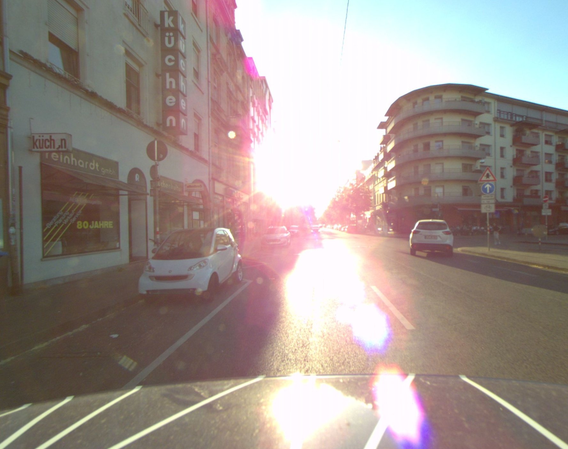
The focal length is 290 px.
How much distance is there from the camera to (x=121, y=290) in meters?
7.76

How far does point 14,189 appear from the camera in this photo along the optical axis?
6.89 metres

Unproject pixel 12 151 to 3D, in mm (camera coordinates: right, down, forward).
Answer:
(-5726, -1550, 6908)

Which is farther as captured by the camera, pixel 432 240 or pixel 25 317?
pixel 432 240

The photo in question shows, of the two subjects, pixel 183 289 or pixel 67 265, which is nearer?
pixel 183 289

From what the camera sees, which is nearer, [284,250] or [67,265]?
[67,265]

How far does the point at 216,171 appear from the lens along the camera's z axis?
1971 cm

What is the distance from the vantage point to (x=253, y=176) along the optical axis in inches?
1199

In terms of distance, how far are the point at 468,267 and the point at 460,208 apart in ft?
88.4

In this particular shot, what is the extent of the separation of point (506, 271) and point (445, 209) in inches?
1121

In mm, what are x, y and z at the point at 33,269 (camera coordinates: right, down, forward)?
(-5634, 1028, 7275)

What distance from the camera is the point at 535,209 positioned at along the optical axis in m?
38.8

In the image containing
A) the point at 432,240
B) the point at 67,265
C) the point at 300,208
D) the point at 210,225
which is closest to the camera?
the point at 67,265

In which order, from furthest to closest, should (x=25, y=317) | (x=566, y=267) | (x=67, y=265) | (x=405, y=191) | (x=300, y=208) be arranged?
(x=300, y=208), (x=405, y=191), (x=566, y=267), (x=67, y=265), (x=25, y=317)

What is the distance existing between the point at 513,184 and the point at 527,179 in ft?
5.31

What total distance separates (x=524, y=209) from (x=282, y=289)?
45.9 m

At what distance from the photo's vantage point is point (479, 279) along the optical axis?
310 inches

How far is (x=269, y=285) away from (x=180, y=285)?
2.80m

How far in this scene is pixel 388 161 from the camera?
157ft

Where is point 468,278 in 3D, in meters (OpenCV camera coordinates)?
(5.43, 1.58, 7.98)

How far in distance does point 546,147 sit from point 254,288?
2061 inches

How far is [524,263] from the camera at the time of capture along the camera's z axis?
399 inches

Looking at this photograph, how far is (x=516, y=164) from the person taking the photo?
3730cm
